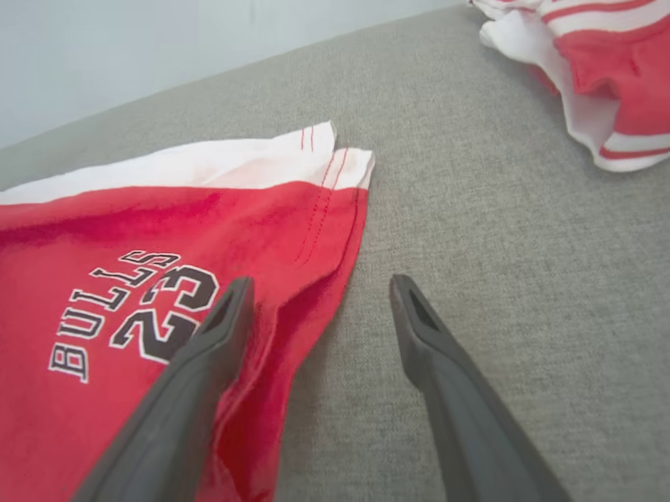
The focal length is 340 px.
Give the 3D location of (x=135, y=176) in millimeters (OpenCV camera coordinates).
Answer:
(-99, -37, 171)

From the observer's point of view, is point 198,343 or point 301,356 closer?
point 198,343

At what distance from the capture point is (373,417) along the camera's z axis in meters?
0.106

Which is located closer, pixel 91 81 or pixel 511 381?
pixel 511 381

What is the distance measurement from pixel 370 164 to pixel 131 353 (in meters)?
0.129

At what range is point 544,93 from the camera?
17.6 centimetres

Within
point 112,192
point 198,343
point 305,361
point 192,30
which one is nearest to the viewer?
point 198,343

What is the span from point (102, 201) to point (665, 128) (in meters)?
0.232

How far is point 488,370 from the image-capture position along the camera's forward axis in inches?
4.17

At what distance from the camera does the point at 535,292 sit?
0.117m

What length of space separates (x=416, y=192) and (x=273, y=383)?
10.0 cm

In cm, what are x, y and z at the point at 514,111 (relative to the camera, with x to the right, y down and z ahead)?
(8.8, -6.8, 17.2)

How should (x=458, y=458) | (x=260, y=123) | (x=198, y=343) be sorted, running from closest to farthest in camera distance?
1. (x=458, y=458)
2. (x=198, y=343)
3. (x=260, y=123)

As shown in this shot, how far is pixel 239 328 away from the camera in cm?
9.3

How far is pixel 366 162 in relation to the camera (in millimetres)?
169

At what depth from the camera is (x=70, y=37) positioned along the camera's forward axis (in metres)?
0.457

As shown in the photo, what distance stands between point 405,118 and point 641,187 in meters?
0.109

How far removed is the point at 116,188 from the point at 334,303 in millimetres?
123

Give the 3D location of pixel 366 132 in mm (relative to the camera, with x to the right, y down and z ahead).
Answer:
(17, -64, 191)

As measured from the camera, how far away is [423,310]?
94 millimetres

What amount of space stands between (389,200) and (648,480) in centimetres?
12.6

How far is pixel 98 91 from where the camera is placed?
0.509 meters
